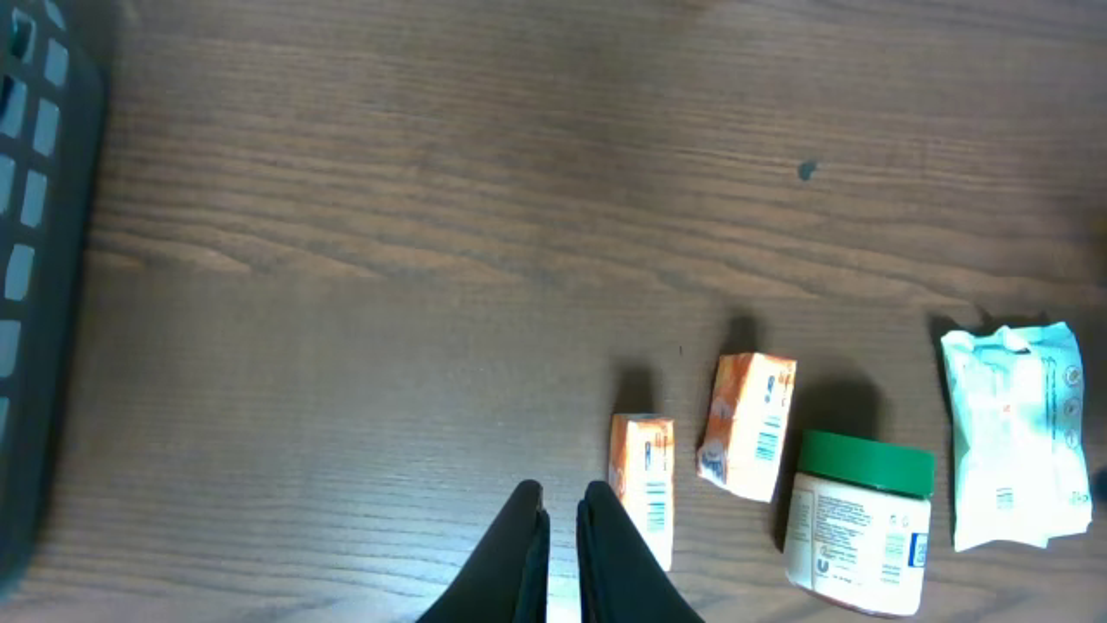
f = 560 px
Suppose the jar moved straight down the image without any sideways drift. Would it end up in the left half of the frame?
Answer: no
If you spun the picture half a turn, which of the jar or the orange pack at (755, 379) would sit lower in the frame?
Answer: the orange pack
